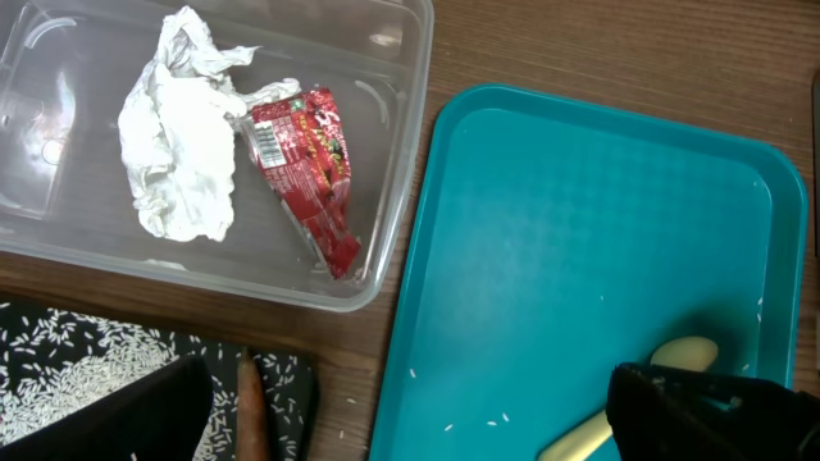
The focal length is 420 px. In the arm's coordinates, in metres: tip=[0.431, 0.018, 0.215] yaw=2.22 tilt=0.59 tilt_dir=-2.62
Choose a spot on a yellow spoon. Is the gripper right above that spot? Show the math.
Yellow spoon: pixel (687, 352)
Spot straight below the gripper: (384, 313)
Offset right in the picture ≈ 0.230 m
Offset up in the picture ≈ -0.029 m
Picture right, in the arm's axes = (cos(yaw), sin(yaw)) = (cos(2.22), sin(2.22)) = (-0.605, 0.797)
Picture up, in the arm's axes = (-sin(yaw), cos(yaw)) = (-0.797, -0.605)
Move = offset right × picture right + offset up × picture up = 0.230 × (-0.605, 0.797) + (-0.029) × (-0.797, -0.605) = (-0.116, 0.201) m
Goal = tip + move = (0.431, 0.018) + (-0.116, 0.201) = (0.315, 0.219) m
Distance to move = √((-0.116)² + 0.201²) = 0.232 m
Lined up (within 0.02 m)? 0.232 ≥ 0.02, so no
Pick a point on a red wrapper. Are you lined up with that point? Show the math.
Red wrapper: pixel (295, 135)
Spot straight below the gripper: (384, 313)
Offset right in the picture ≈ -0.066 m
Offset up in the picture ≈ 0.127 m
Picture right, in the arm's axes = (cos(yaw), sin(yaw)) = (cos(2.22), sin(2.22)) = (-0.605, 0.797)
Picture up, in the arm's axes = (-sin(yaw), cos(yaw)) = (-0.797, -0.605)
Move = offset right × picture right + offset up × picture up = -0.066 × (-0.605, 0.797) + 0.127 × (-0.797, -0.605) = (-0.061, -0.129) m
Goal = tip + move = (0.431, 0.018) + (-0.061, -0.129) = (0.370, -0.111) m
Distance to move = √((-0.061)² + (-0.129)²) = 0.143 m
Lined up (within 0.02 m)? 0.143 ≥ 0.02, so no
